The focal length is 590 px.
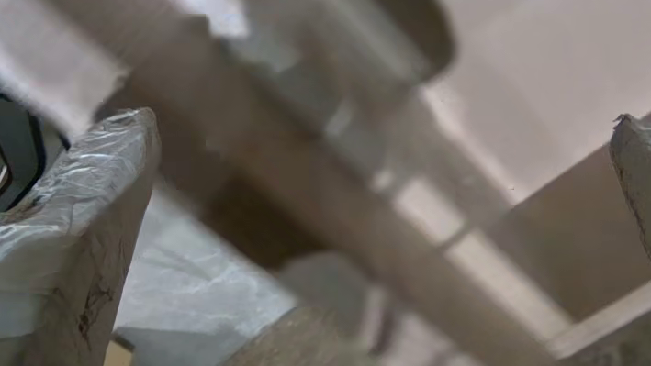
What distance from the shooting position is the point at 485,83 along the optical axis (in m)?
0.33

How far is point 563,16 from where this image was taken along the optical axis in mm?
314

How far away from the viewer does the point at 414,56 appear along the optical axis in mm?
314

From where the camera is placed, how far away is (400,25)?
30.5cm

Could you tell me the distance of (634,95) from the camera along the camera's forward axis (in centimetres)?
33.2

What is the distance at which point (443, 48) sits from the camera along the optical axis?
31.3cm

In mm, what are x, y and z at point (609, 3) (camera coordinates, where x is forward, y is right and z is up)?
(315, 156, 99)

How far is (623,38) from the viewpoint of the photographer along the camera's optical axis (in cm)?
32.1

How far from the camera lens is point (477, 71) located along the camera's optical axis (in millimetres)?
322

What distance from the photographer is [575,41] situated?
1.046 ft
